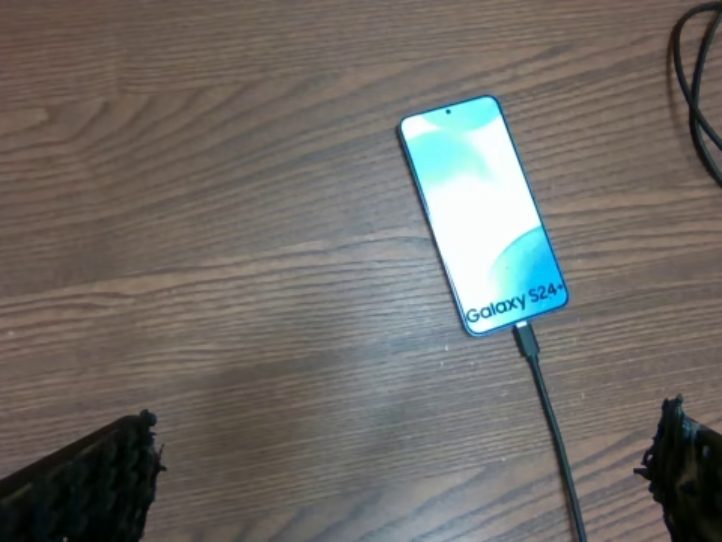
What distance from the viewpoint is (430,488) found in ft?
1.010

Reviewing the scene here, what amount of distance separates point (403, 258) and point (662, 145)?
214mm

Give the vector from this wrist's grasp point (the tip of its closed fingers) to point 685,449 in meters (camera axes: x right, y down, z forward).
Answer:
(0.052, -0.003, -0.013)

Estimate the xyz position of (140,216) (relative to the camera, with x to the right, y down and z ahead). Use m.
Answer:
(-0.143, -0.036, 0.327)

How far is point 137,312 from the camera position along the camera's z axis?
1.042ft

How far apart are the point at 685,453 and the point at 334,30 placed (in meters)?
0.348

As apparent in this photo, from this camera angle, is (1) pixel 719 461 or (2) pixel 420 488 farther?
(2) pixel 420 488

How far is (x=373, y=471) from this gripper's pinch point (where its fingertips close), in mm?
233

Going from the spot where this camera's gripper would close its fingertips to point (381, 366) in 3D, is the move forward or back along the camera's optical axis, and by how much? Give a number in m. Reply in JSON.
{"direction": "forward", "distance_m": 0.223}

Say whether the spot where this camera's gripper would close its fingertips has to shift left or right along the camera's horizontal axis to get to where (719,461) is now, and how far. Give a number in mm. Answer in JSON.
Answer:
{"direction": "right", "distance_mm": 52}

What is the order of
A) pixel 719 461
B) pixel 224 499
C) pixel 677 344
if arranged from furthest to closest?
pixel 677 344 > pixel 224 499 > pixel 719 461

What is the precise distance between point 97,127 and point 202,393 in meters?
0.190

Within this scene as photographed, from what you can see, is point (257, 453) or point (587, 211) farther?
point (587, 211)

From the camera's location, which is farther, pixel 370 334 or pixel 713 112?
pixel 713 112

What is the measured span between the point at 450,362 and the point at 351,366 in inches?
2.57

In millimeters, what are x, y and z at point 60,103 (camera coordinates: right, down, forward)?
(-200, -112, 337)

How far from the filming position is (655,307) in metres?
0.331

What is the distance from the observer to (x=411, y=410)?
0.315 metres

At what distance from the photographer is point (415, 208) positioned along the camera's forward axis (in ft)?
1.098

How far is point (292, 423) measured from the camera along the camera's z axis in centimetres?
31.1

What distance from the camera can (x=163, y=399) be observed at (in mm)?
310

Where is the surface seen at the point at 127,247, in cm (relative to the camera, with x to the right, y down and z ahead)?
(-15.0, -1.5, 32.3)

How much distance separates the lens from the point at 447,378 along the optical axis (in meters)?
0.318

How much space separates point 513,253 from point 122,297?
0.838 ft

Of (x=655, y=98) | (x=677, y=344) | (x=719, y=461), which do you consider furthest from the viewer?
(x=655, y=98)

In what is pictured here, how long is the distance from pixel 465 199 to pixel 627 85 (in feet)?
0.529

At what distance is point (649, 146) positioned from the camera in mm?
348
